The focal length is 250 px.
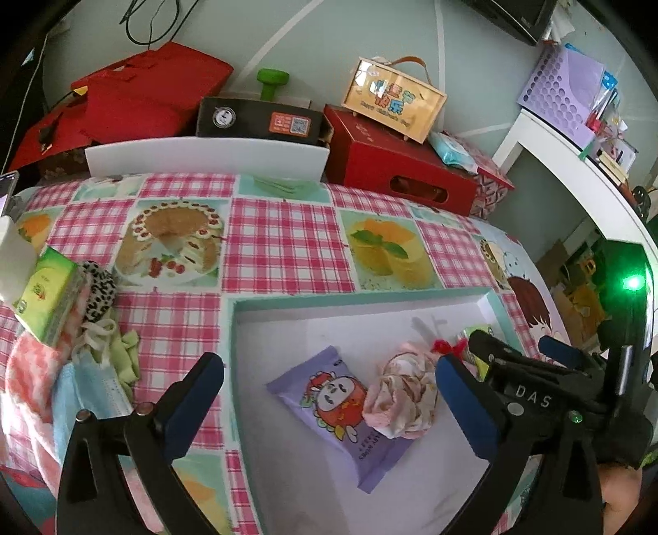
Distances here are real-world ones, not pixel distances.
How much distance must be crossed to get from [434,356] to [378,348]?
4.9 cm

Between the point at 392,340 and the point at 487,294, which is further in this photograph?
the point at 487,294

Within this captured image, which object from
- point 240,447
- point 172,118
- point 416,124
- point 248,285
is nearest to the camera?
point 240,447

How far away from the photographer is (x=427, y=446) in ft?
0.533

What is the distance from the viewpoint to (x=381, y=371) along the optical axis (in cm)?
19.4

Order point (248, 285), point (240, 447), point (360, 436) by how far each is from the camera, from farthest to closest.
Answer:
1. point (248, 285)
2. point (360, 436)
3. point (240, 447)

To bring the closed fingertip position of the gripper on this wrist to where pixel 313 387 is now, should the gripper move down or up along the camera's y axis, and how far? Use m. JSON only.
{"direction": "down", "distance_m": 0.034}

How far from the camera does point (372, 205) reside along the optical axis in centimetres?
32.5

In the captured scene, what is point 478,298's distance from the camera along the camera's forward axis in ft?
0.890

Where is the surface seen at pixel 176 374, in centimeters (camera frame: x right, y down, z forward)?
(-10.8, 6.5, 14.8)

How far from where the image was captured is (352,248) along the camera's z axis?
0.269 metres

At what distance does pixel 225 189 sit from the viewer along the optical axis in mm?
263

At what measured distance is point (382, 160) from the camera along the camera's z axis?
39.5 centimetres

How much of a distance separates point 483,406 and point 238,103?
0.380 meters

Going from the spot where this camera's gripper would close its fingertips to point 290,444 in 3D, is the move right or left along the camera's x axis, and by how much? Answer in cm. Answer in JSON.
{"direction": "left", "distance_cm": 2.5}

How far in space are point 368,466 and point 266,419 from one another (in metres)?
0.074

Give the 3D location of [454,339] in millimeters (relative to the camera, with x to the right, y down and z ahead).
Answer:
(132, 58, 235)

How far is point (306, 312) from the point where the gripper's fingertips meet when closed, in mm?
68

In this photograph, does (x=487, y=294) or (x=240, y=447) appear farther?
(x=487, y=294)

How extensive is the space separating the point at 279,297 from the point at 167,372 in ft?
0.331

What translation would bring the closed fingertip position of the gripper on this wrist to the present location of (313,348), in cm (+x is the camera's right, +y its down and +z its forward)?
(-1.1, 1.6, 5.9)

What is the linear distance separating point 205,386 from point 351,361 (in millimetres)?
129

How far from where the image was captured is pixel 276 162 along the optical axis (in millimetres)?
325

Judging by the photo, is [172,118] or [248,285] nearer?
[248,285]

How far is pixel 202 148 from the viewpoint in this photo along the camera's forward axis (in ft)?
0.920

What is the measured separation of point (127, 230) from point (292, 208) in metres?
0.188

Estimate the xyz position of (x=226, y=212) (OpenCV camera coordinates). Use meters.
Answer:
(-0.107, -0.074, 0.245)
